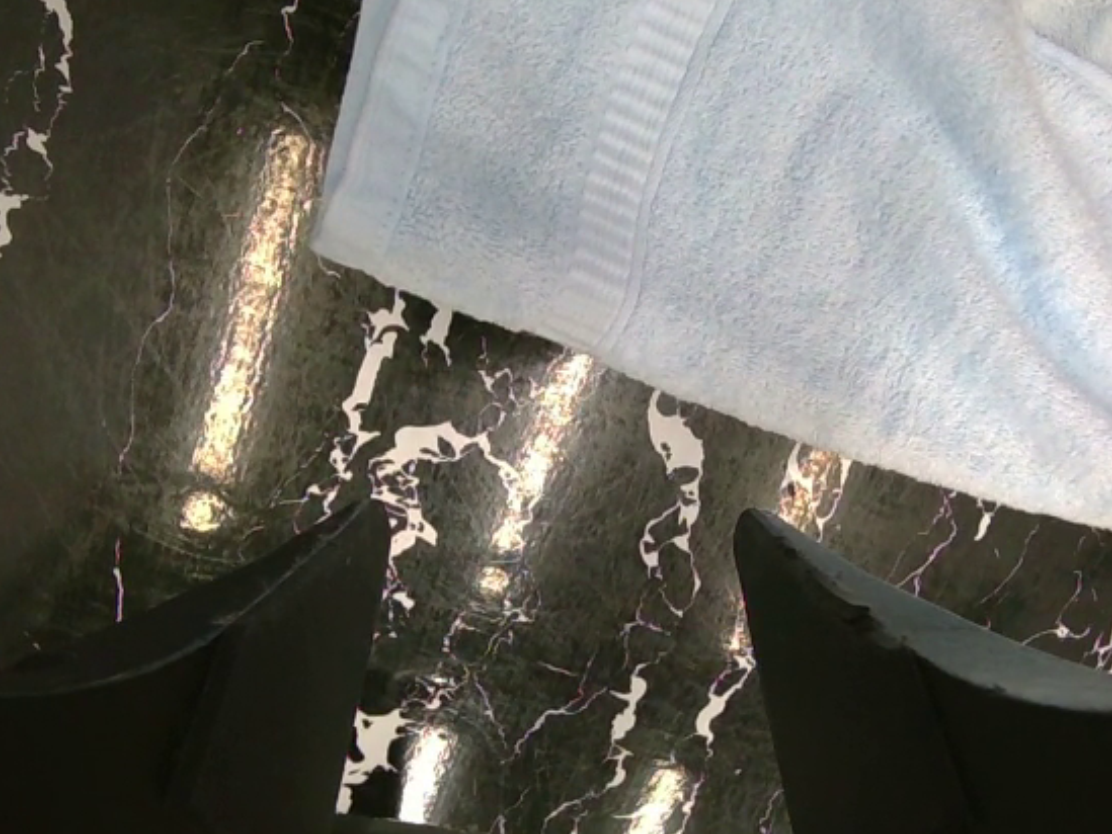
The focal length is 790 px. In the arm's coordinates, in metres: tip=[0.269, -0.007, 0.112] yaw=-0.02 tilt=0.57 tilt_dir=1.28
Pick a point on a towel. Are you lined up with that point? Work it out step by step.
Towel: pixel (867, 195)
Where the gripper would land: (508, 385)
Offset right in the image ≈ 0.106 m
Offset up in the image ≈ 0.058 m
Image right, in the arm's axes = (cos(yaw), sin(yaw)) = (cos(-0.02), sin(-0.02)) = (1.000, -0.020)
Image up, in the arm's axes = (-sin(yaw), cos(yaw)) = (0.020, 1.000)
Move = offset right × image right + offset up × image up = 0.106 × (1.000, -0.020) + 0.058 × (0.020, 1.000) = (0.107, 0.056) m
Goal = tip + move = (0.269, -0.007) + (0.107, 0.056) = (0.376, 0.049) m
Length of the move = √(0.107² + 0.056²) = 0.121 m
Lined up (within 0.02 m)? 0.121 ≥ 0.02, so no
